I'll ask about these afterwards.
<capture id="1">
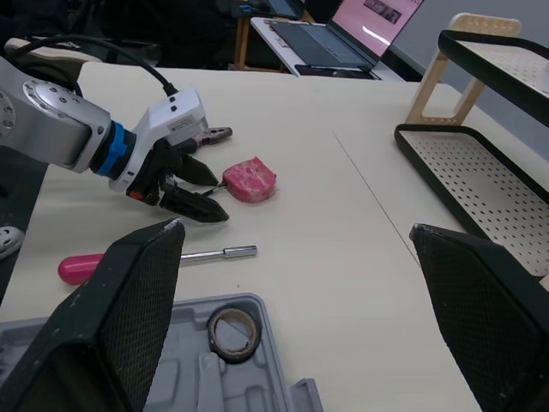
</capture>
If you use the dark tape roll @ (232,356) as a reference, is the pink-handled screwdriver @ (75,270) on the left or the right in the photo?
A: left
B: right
A
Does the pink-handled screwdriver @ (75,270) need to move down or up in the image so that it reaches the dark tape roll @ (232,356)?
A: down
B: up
A
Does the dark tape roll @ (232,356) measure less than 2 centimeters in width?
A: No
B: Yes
A
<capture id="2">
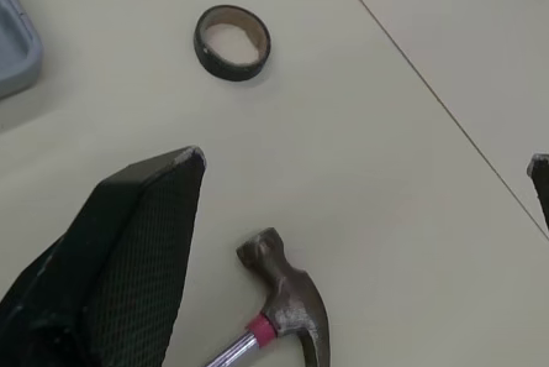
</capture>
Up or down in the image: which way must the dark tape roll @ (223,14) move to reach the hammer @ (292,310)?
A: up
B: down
B
